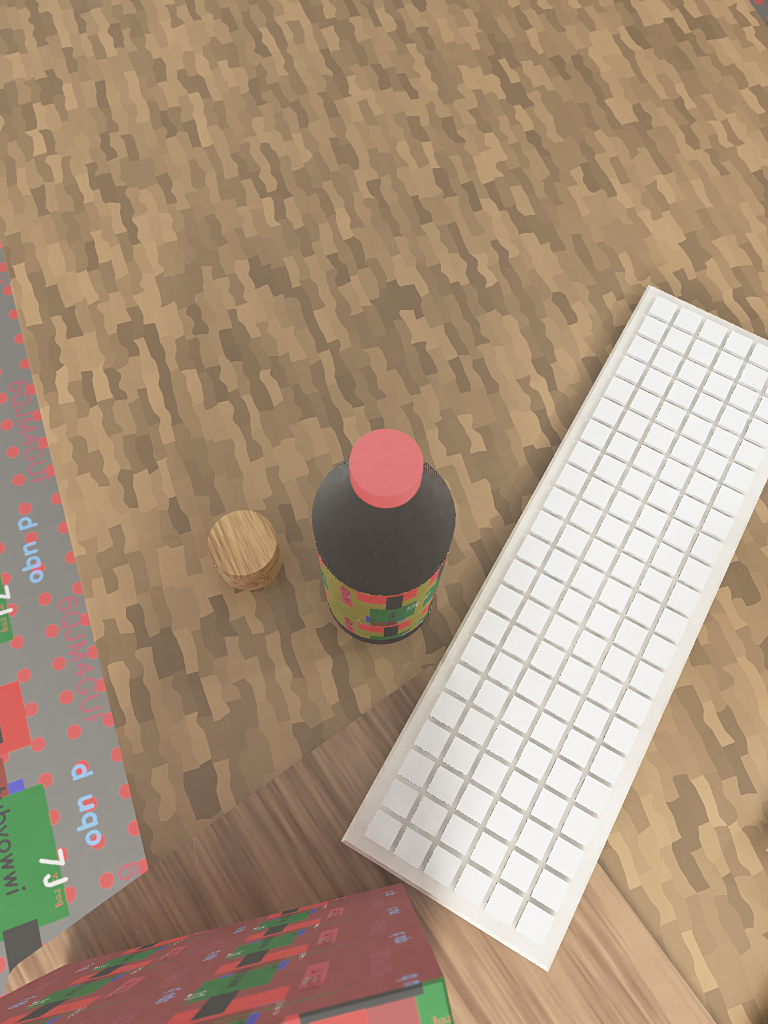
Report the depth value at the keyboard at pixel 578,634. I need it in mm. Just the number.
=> 498
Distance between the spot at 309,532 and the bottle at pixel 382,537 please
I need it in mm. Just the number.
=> 186
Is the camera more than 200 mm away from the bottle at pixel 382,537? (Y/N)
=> Y.
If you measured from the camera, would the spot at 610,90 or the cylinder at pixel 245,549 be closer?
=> cylinder at pixel 245,549
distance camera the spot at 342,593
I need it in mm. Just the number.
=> 417
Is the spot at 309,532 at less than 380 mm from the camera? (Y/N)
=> N.
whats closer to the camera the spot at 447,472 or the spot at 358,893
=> spot at 358,893
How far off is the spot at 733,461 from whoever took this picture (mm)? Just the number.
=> 540
